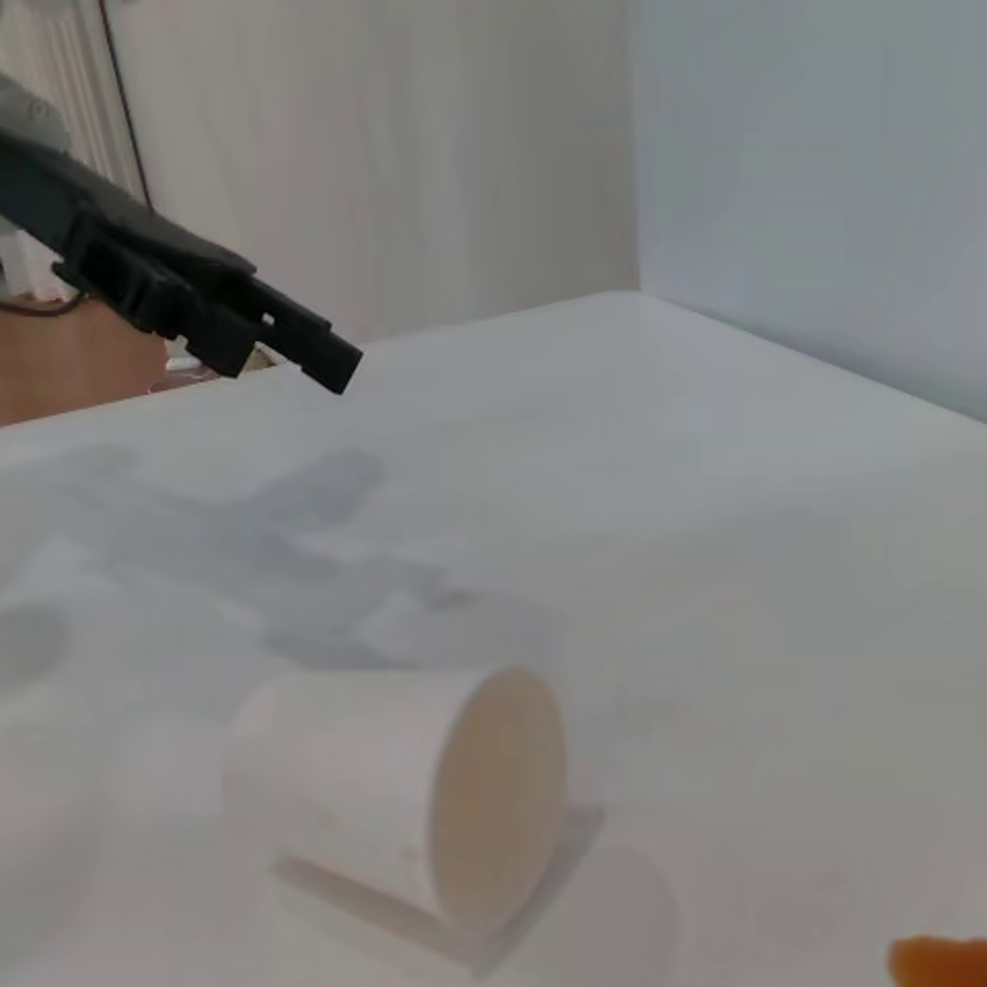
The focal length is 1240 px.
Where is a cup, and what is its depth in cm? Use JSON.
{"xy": [401, 792], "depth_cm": 31.2}
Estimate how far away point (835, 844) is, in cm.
36.7
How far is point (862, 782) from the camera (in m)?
0.391
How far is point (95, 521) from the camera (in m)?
0.633
